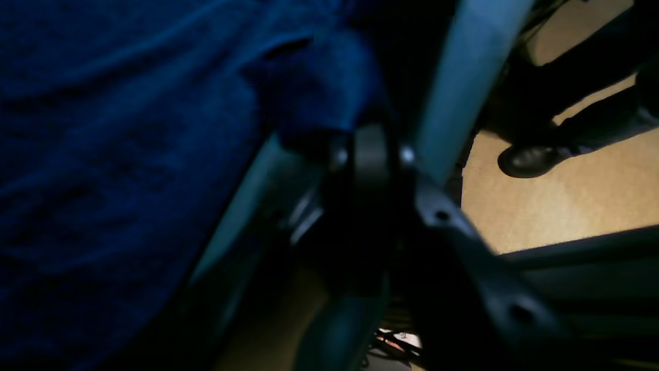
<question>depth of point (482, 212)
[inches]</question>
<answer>45.6 in</answer>
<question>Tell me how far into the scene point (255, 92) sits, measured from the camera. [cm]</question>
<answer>25.8 cm</answer>
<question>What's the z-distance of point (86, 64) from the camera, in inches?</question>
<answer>9.9 in</answer>
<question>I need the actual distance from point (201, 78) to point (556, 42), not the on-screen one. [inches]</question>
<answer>56.0 in</answer>
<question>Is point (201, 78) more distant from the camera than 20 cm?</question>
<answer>yes</answer>
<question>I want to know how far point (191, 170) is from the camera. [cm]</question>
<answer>24.0 cm</answer>
